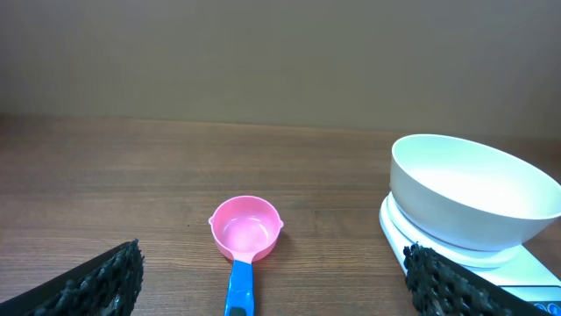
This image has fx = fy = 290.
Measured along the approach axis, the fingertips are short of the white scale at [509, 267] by 14 centimeters.
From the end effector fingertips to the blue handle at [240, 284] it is 18 centimeters.
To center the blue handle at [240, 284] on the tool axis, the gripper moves 4 centimeters left and 14 centimeters down.
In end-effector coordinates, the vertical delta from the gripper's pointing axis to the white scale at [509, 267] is 16 centimeters down.
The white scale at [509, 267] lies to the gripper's right.
